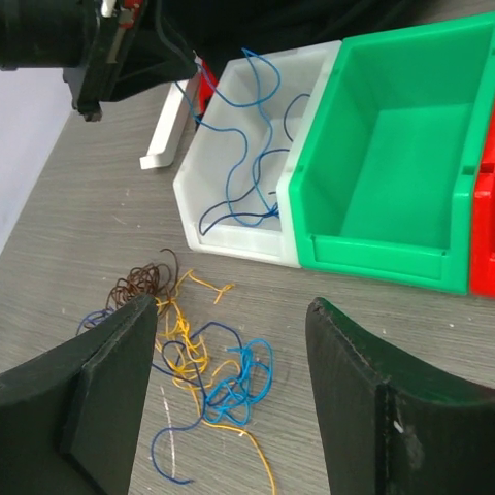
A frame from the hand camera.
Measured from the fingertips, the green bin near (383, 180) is 26.6 centimeters away.
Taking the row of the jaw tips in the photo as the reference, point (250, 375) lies below it.
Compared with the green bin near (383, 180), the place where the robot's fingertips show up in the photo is lower.
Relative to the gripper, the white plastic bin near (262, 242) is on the right.
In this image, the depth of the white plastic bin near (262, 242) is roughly 36.4 centimeters.
